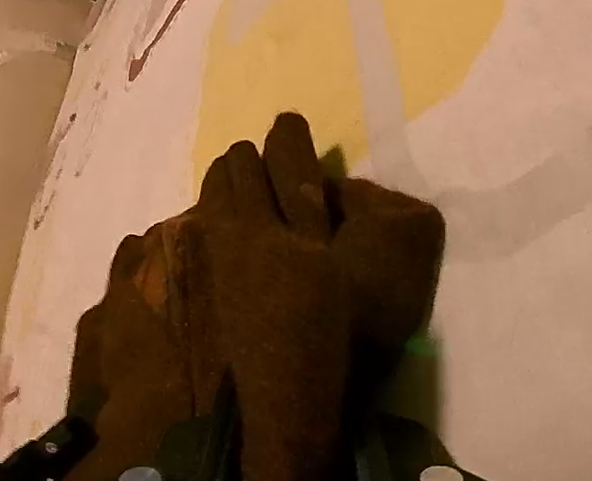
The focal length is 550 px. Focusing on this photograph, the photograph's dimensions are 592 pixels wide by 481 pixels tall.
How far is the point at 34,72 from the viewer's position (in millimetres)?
1431

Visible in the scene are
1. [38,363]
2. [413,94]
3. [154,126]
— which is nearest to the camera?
[413,94]

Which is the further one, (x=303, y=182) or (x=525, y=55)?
(x=303, y=182)

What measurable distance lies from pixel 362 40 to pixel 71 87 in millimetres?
1382

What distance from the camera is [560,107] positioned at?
86 mm

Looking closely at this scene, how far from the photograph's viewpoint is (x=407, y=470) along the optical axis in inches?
3.14

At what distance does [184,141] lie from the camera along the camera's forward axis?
0.906 ft

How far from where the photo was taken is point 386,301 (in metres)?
0.102

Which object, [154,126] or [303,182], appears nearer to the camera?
[303,182]

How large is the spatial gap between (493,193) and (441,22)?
0.050m

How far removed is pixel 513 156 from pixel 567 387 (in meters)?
0.042

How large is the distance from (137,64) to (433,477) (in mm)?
505

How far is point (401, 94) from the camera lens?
128 millimetres

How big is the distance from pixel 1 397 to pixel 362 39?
972mm

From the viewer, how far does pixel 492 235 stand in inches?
3.68

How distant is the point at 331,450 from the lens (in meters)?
0.090

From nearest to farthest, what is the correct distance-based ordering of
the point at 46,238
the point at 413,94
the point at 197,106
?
the point at 413,94
the point at 197,106
the point at 46,238

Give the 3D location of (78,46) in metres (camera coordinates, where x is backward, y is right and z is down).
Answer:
(-1.523, -0.664, -0.592)

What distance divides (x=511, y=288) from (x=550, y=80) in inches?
1.50

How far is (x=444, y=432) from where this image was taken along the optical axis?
0.089 metres

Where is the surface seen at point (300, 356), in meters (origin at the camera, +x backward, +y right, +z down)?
(-0.096, 0.001, 0.020)

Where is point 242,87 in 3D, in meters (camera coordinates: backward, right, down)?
(-0.225, -0.022, -0.064)

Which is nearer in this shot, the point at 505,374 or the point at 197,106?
the point at 505,374
